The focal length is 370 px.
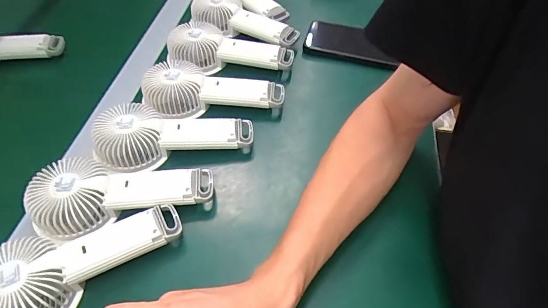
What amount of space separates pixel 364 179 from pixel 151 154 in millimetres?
233

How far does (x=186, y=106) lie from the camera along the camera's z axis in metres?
0.460

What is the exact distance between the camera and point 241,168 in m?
0.422

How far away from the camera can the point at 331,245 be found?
1.056 ft

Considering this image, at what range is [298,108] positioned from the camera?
494 mm

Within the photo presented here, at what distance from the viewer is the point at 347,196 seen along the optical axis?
33.6 cm

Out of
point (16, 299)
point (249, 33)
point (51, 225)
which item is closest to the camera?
point (16, 299)

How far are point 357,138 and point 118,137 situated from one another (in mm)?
251

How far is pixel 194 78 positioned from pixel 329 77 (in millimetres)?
195

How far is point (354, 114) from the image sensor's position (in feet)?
1.279

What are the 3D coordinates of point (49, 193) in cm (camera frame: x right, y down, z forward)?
(-21.5, 3.8, 35.0)

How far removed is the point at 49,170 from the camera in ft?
1.180

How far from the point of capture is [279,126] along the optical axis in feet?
1.533

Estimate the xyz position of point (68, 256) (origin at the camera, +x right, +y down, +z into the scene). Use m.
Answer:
(-0.178, 0.089, 0.317)

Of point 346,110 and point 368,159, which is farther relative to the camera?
point 346,110

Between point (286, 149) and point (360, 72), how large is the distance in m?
0.183

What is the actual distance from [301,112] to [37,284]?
0.341 meters

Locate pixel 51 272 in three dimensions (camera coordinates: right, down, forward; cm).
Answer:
(-18.6, 9.9, 30.6)

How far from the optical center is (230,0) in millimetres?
575

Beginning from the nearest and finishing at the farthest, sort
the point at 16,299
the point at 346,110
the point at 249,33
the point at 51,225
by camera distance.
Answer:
the point at 16,299
the point at 51,225
the point at 346,110
the point at 249,33

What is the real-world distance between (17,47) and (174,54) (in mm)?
226

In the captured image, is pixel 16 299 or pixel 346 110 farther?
pixel 346 110

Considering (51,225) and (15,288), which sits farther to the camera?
(51,225)
